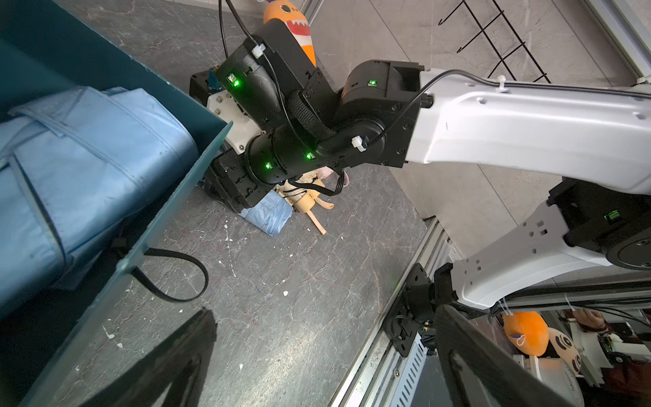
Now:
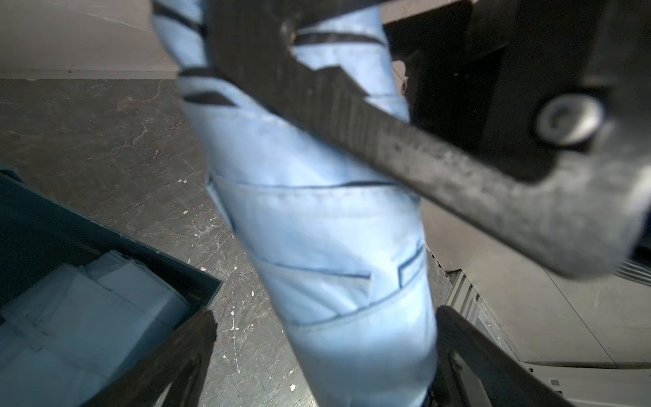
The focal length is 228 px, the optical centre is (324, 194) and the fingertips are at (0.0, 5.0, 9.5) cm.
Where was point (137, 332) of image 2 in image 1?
[154, 152]
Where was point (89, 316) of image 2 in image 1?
[106, 122]
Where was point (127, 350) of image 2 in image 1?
[146, 163]
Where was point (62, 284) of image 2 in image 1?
[75, 91]
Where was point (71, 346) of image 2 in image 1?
[92, 141]
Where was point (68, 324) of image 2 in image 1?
[87, 123]
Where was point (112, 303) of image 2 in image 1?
[129, 120]
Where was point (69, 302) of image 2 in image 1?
[84, 106]
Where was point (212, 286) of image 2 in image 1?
[216, 131]
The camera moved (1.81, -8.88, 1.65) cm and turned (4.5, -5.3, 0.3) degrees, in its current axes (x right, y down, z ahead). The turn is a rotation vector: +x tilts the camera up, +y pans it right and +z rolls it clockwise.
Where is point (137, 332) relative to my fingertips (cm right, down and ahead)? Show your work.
Same point in image 1: (154, 152)
Lens distortion: small
With the camera's turn undone = (154, 152) rotated by (-4.5, 5.3, -0.3) degrees = (186, 173)
Shift in y = 173 - 332 = -159 px
Pixels from centre = 173 - 194 = -21 px
Depth = (focal length × move down - pixels from centre × move ahead) / shift = (228 × (-8.88) - (-21) × 1.65) / (-159) = (-2024.64 - (-34.65)) / (-159) = -1989.99 / (-159) = 12.5 cm
Right of the camera ≈ -10.3 cm
Down from the camera ≈ 7.1 cm
From the fingertips = (right, down, depth) - fingertips = (-10.3, 7.1, 12.5) - (0.0, 5.0, 9.5) = (-10.3, 2.1, 3.0) cm
Between the fingers? no
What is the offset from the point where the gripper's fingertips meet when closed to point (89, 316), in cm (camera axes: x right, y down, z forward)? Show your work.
Same point in image 1: (106, 122)
Lens distortion: small
With the camera's turn undone = (106, 122) rotated by (-4.5, 5.3, -0.3) degrees = (147, 147)
Shift in y = 147 - 316 = -169 px
Pixels from centre = 147 - 194 = -47 px
Depth = (focal length × move down - pixels from centre × move ahead) / shift = (228 × (-8.88) - (-47) × 1.65) / (-169) = (-2024.64 - (-77.55)) / (-169) = -1947.09 / (-169) = 11.5 cm
Right of the camera ≈ -11.9 cm
Down from the camera ≈ 5.8 cm
From the fingertips = (right, down, depth) - fingertips = (-11.9, 5.8, 11.5) - (0.0, 5.0, 9.5) = (-11.9, 0.8, 2.0) cm
Between the fingers? no
